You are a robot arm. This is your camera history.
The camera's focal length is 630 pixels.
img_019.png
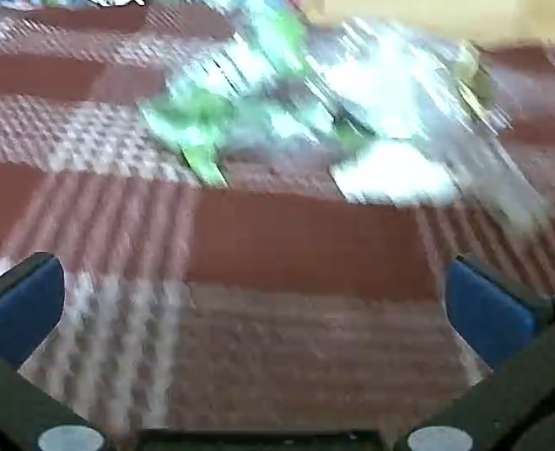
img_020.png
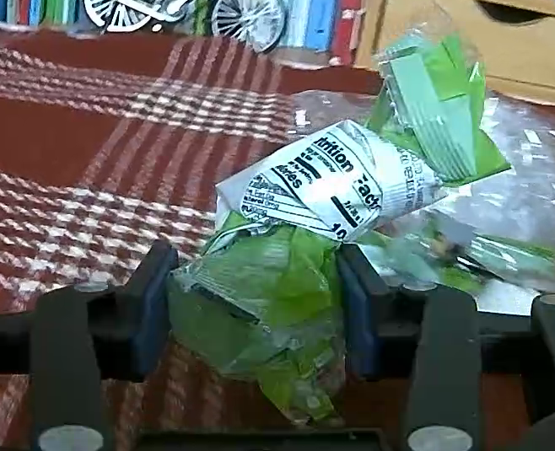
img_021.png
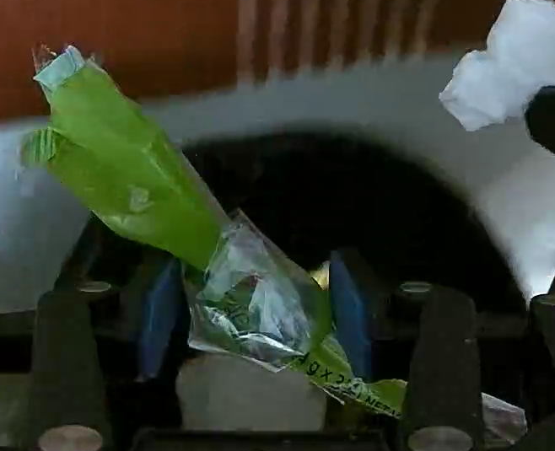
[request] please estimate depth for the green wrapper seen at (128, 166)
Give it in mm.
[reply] It's roughly 138 mm from the lens.
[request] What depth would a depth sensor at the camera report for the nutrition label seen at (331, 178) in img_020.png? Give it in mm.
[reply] It's 155 mm away.
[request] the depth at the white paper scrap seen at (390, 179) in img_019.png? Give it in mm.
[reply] The white paper scrap seen at (390, 179) in img_019.png sits about 348 mm away.
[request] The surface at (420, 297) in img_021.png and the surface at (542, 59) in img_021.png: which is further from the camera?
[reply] It's the surface at (542, 59) in img_021.png.
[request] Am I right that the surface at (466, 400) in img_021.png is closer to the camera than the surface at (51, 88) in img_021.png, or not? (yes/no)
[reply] yes
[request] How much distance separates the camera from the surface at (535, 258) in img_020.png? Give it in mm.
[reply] About 248 mm from the camera.
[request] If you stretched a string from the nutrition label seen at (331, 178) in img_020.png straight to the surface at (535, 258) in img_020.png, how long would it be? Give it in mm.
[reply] Roughly 135 mm in a straight line.
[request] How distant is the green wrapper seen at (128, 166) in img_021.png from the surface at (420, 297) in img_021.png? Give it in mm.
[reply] Best guess: 72 mm.
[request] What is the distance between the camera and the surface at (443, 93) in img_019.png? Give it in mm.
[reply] Its depth is about 383 mm.
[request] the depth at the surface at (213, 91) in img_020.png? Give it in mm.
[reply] Approximately 417 mm.
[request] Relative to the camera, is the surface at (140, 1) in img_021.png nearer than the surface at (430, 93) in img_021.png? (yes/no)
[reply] yes
